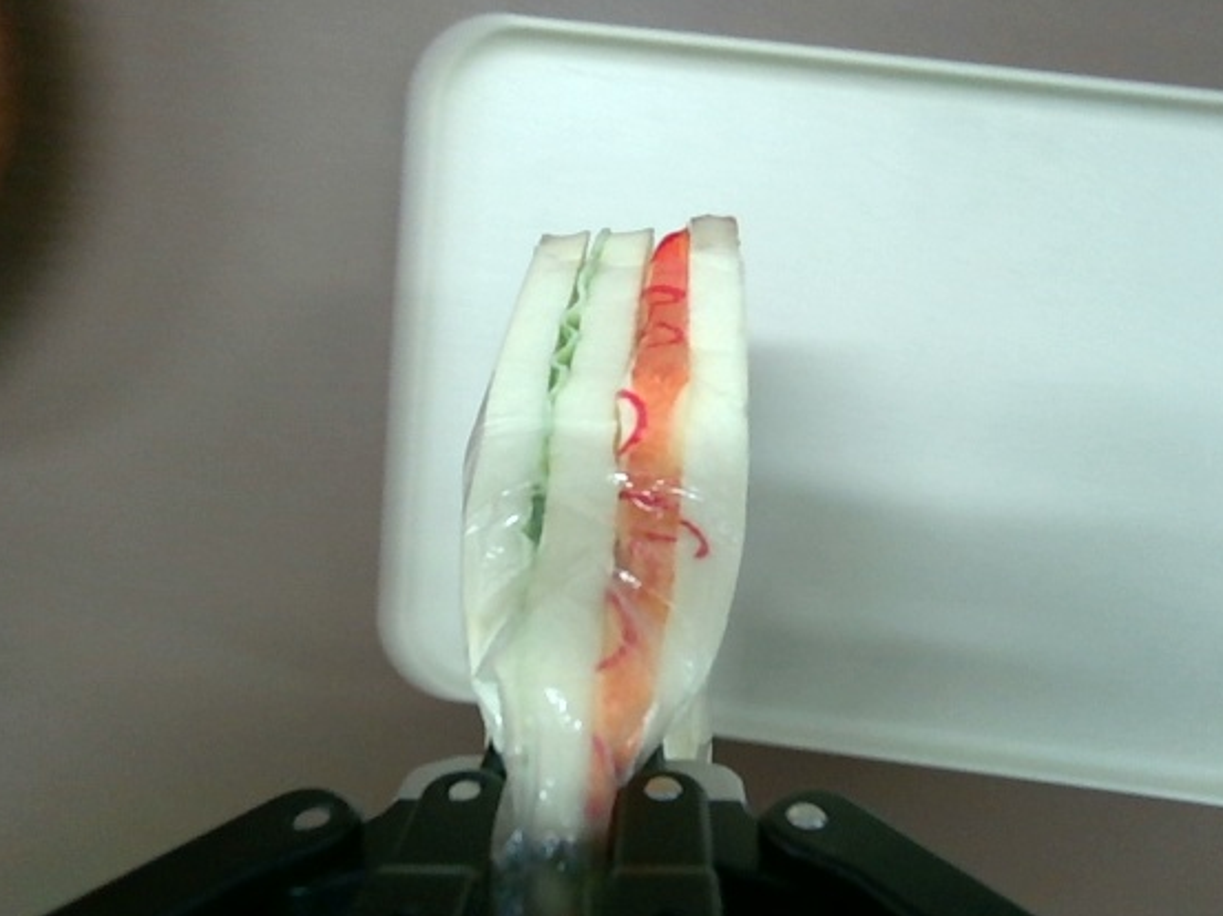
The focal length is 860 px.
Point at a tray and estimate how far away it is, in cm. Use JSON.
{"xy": [1005, 390], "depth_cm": 32.6}
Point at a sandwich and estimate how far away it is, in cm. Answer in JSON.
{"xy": [604, 547], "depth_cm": 13.8}
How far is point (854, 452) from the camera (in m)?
0.335
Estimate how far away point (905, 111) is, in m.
0.310
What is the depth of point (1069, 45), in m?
0.302
